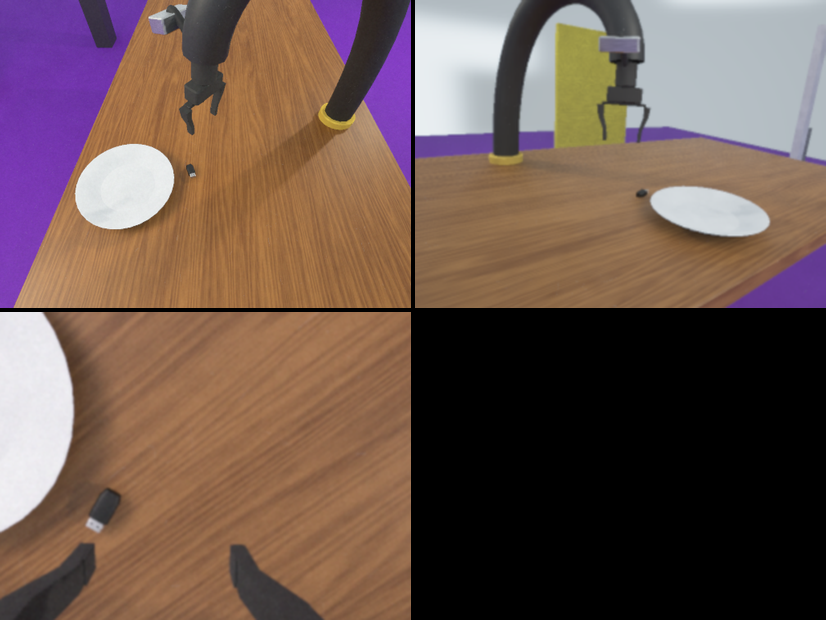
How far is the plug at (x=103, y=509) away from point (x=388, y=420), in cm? 22.3 cm
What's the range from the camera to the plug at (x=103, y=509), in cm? 27.2 cm
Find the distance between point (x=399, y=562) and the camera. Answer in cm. 30.7 cm
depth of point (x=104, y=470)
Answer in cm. 28.1 cm
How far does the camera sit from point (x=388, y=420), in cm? 29.0 cm
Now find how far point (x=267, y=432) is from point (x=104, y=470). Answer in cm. 12.8 cm
